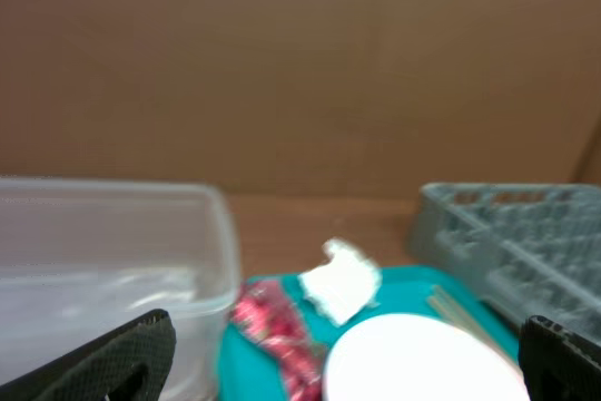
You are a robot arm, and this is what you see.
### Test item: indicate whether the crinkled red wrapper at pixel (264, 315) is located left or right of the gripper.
left

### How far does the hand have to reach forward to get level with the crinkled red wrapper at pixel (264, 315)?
187 millimetres

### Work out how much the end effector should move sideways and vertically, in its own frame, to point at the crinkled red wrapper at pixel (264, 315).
left 79 millimetres, down 174 millimetres

